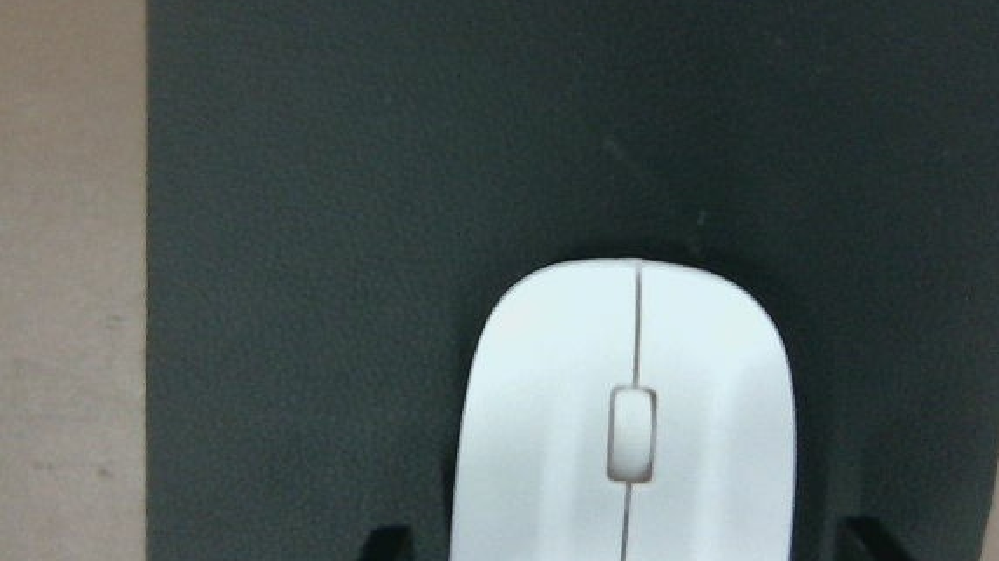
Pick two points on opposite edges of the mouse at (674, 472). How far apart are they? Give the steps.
Actual size ≈ 5.8 cm
Edge pixels: (457, 462), (793, 479)
Apparent size = √((793 − 457)² + (479 − 462)²) = 336 px
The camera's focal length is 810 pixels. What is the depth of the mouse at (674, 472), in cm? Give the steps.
Depth = focal length × actual size ÷ apparent size = 810 × 5.8 ÷ 336 = 14.0 cm
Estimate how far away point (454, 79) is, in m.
0.146
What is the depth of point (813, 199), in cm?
15.1
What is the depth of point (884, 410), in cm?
15.8
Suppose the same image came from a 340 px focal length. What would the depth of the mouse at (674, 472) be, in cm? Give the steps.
Depth = focal length × actual size ÷ apparent size = 340 × 5.8 ÷ 336 = 5.9 cm
